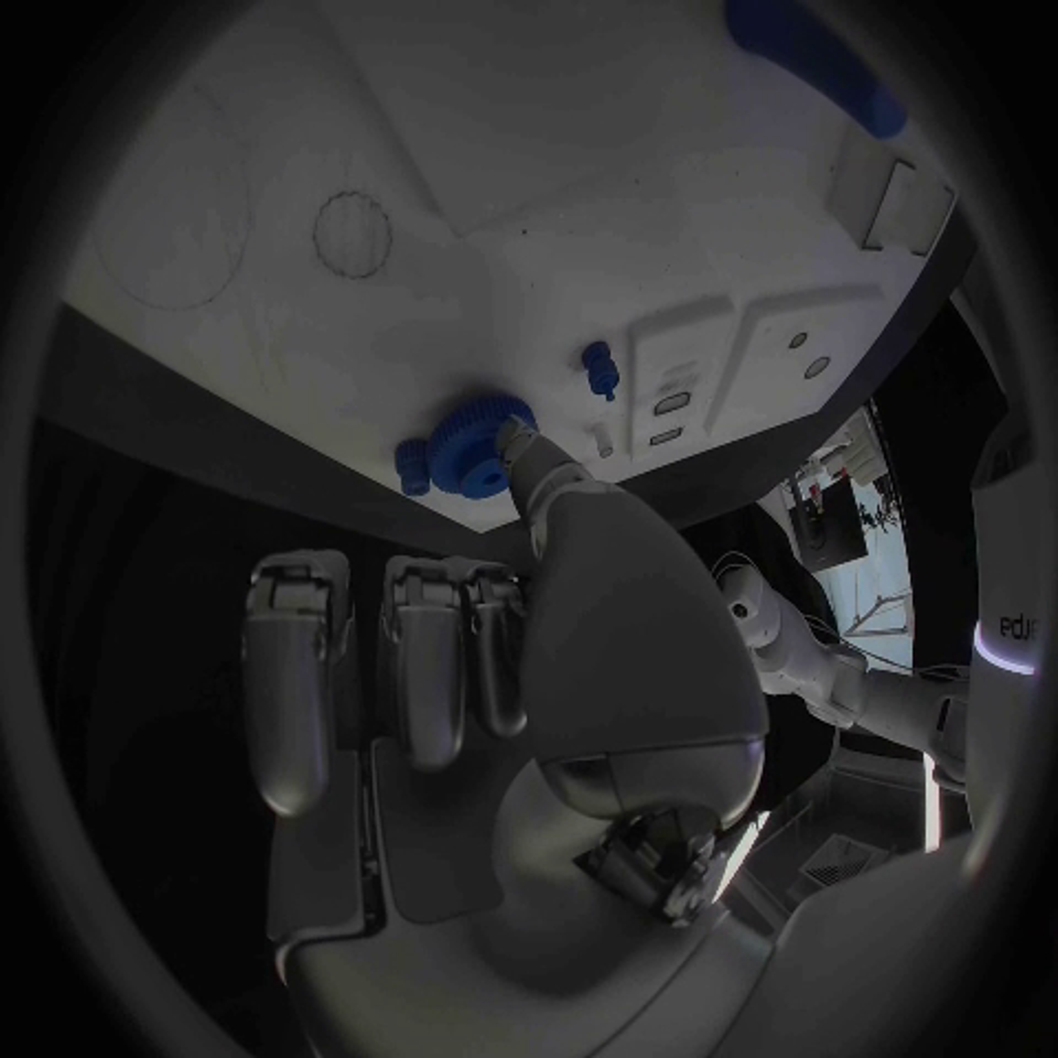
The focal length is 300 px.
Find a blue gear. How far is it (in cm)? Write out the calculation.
Position in the image: (461, 452)
Endpoints: (454, 493), (499, 395)
Size in pixels = √((499 - 454)² + (493 - 395)²) = 108 px
True size ≈ 5.3 cm
Distance from the camera = focal length · true size / size in pixels = 300 · 5.3 / 108 = 14.7 cm
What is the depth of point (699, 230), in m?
0.074
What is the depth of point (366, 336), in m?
0.091
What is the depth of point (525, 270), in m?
0.085
